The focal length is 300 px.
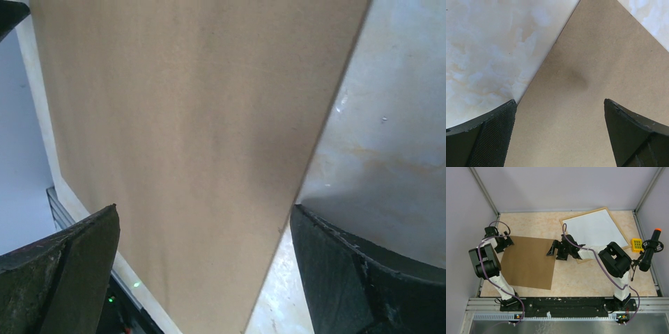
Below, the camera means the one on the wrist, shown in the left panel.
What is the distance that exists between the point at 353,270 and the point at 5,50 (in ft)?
1.892

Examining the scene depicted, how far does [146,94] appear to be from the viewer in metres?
0.219

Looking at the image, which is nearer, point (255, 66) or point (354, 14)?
point (354, 14)

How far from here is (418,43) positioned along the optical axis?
95 millimetres

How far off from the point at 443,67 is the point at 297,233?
0.082m

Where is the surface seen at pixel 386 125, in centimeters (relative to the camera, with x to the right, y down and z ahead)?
(5.8, -1.5, 10.9)

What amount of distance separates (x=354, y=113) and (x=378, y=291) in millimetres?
67

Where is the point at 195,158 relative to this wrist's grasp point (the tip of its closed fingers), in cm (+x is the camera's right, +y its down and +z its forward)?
(-1.0, -2.7, 5.2)

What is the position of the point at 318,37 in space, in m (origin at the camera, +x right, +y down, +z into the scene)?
(0.037, -0.050, 0.116)

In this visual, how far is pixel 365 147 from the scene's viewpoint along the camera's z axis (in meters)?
0.117

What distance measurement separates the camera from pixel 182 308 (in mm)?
292

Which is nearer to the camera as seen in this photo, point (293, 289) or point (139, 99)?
point (293, 289)

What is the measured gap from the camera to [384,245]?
0.403 feet

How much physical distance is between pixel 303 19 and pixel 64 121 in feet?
1.198

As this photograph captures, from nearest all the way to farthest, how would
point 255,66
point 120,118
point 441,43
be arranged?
1. point 441,43
2. point 255,66
3. point 120,118

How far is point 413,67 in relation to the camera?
0.098 meters

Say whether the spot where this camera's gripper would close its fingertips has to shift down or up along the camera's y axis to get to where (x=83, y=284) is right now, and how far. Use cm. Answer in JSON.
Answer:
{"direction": "down", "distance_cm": 1.9}

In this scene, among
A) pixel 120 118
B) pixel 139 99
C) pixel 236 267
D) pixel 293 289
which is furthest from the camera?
pixel 120 118

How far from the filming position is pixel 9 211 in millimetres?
567

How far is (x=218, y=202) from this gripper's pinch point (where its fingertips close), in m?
0.047

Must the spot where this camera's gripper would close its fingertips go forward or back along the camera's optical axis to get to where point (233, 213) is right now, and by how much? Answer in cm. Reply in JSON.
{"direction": "forward", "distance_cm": 3.9}

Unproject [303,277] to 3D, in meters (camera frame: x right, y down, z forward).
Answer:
(0.035, 0.048, 0.132)

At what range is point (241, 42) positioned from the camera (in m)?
0.143

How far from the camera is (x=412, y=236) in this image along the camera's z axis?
0.114 m

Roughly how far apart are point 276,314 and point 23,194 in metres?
0.577

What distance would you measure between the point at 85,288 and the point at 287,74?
0.116 metres

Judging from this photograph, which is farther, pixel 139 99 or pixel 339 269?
pixel 139 99
